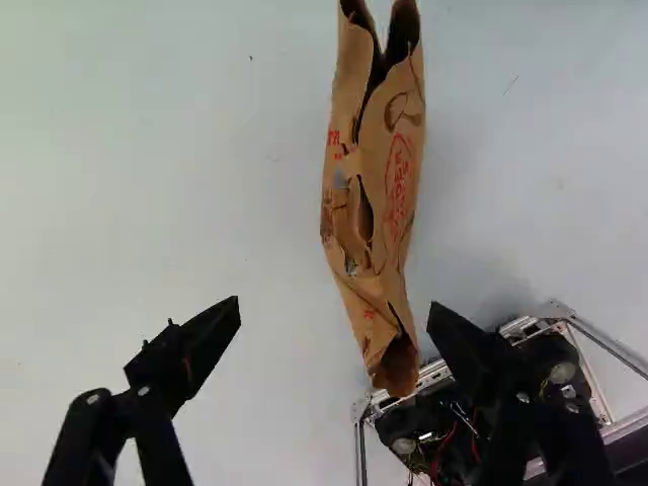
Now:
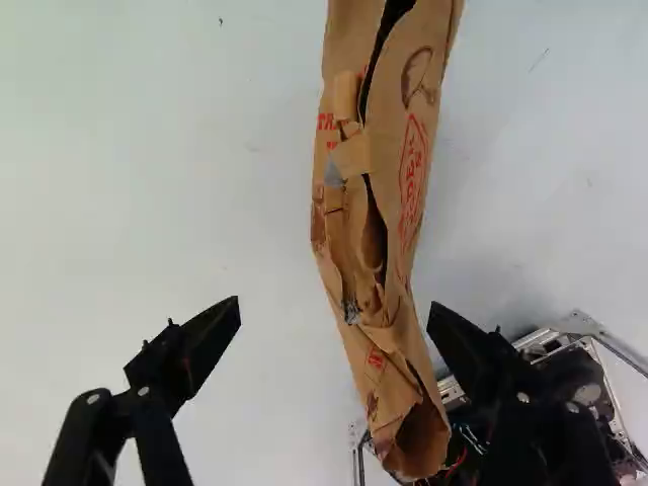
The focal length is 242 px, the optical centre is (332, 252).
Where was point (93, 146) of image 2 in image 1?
[141, 155]
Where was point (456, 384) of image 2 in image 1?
[445, 366]
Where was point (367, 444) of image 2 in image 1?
[367, 420]
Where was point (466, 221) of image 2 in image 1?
[453, 220]
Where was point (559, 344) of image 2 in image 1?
[537, 328]
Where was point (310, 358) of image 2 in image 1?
[317, 342]
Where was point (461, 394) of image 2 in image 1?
[450, 374]
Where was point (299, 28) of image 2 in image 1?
[313, 62]
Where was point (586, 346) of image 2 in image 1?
[562, 331]
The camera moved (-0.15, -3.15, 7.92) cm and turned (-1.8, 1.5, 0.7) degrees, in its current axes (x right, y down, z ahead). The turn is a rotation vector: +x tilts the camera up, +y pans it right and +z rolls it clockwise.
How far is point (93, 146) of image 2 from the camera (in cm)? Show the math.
Same point in image 1: (141, 155)
Lens distortion: too large to triangulate
Depth ≈ 43.3 cm
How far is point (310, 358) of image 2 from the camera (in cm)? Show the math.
Same point in image 1: (317, 342)
Lens distortion: small
Corrected for the turn = (317, 342) rotated by (1.8, -1.5, -0.7) degrees = (312, 334)
Shift in y = 334 - 358 = -24 px
Pixels from centre = 334 - 252 = 82 px
Depth = (focal length × move down - pixels from centre × move ahead) / shift = (242 × (-3.15) - 82 × 7.92) / (-24) = (-762.3 - 649.44) / (-24) = -1411.74 / (-24) = 58.8 cm
